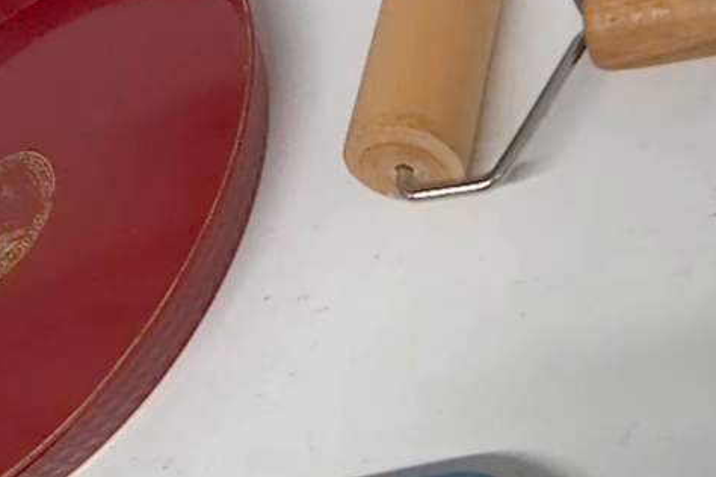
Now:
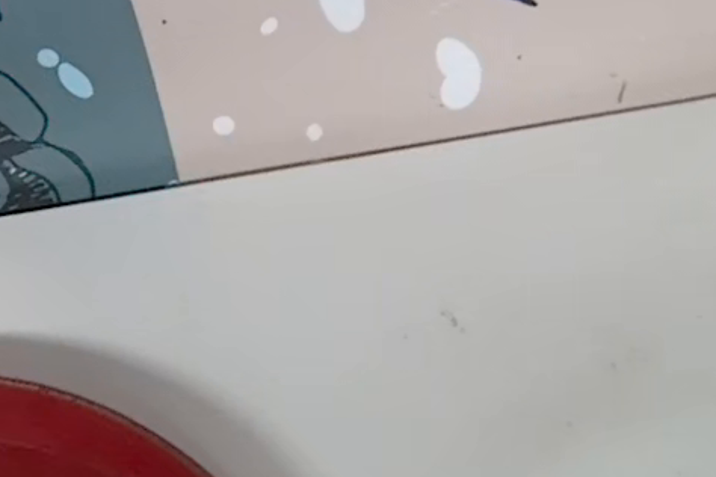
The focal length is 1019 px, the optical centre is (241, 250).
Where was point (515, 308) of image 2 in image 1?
out of view
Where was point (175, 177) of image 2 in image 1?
out of view
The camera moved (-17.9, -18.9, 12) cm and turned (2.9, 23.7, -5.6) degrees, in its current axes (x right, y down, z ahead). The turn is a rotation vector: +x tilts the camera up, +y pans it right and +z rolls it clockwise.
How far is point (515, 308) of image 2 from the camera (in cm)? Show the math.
In image 1: out of view, so can't triangulate
Depth by eye ~ 34.7 cm
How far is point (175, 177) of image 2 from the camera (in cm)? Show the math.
In image 1: out of view, so can't triangulate
Depth by eye ~ 40.6 cm
